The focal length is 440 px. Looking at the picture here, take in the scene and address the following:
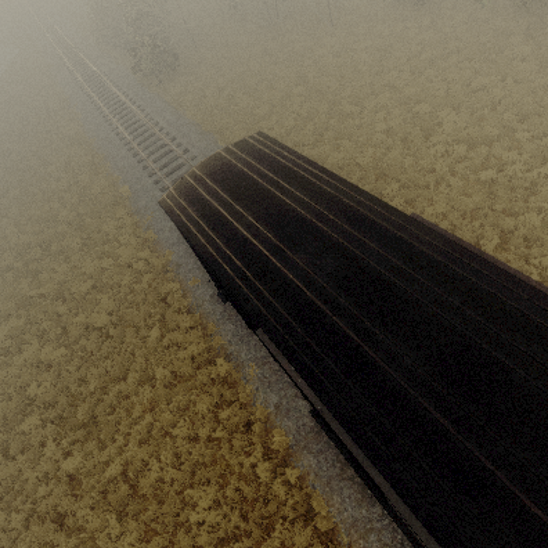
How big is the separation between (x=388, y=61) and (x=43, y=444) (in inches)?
872

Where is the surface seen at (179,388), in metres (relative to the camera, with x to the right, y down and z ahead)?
(-3.07, 3.62, 14.05)

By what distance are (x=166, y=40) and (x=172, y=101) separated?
36.6ft

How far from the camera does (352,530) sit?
1007 centimetres

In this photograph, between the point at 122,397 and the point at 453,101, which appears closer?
the point at 122,397

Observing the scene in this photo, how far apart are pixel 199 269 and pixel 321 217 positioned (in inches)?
349

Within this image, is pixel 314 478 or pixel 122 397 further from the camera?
pixel 122 397

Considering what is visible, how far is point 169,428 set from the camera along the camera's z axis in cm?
1308

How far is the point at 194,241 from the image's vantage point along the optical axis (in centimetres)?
1002

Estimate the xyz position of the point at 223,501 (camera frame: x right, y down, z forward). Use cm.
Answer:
(-135, 586, 1161)

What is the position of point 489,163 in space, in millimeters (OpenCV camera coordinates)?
(7341, -3830, 15842)

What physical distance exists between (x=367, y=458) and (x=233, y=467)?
23.5 ft

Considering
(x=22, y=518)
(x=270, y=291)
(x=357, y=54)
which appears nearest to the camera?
(x=270, y=291)

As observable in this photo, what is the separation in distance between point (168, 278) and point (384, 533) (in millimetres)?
11517

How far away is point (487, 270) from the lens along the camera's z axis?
7.20 metres

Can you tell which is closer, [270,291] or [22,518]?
[270,291]

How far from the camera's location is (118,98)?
30.9m

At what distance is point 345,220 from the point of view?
866cm

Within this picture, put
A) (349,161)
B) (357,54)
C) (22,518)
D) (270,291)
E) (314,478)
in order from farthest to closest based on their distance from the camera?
(357,54) > (349,161) > (22,518) > (314,478) > (270,291)

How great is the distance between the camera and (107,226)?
20820 mm

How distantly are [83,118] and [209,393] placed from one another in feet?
87.3

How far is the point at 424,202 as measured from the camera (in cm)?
1574
